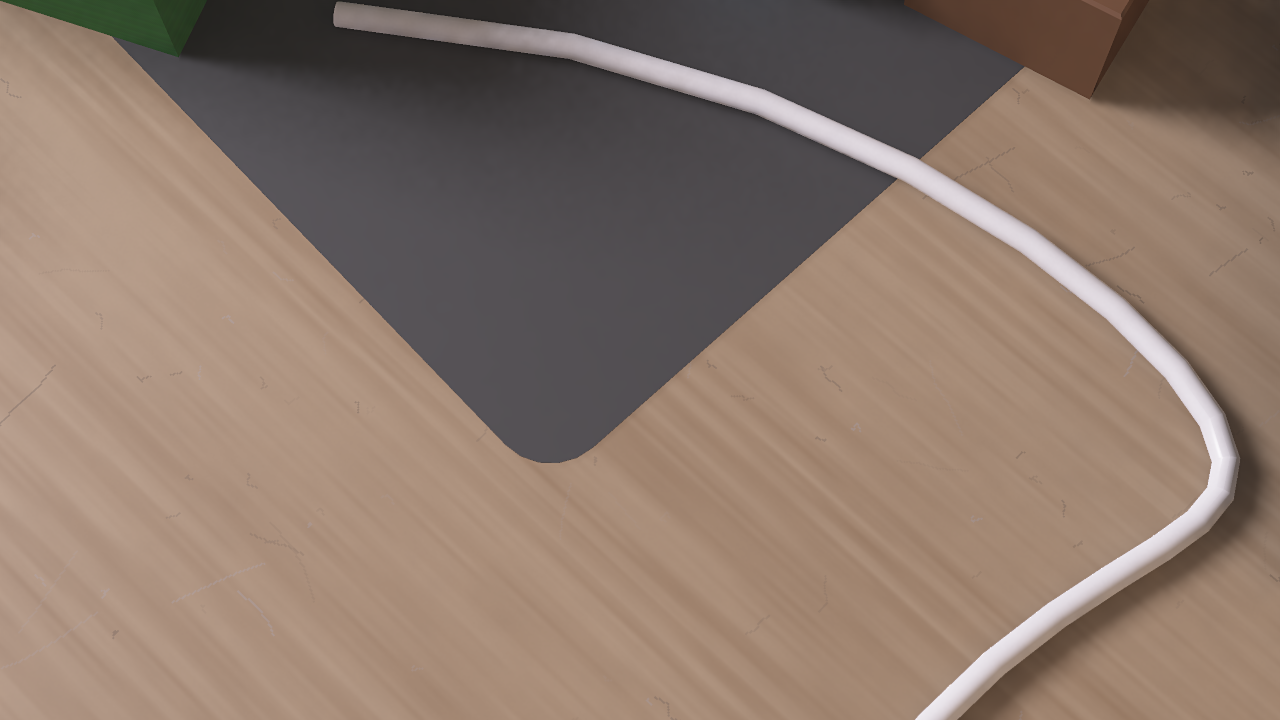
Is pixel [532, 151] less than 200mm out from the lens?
No
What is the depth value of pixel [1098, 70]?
456mm
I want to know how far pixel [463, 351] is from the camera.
448mm
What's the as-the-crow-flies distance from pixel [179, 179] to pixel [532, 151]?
81mm
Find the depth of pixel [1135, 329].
442mm
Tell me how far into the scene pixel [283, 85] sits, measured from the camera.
472mm
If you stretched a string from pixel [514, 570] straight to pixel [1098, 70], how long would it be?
172mm
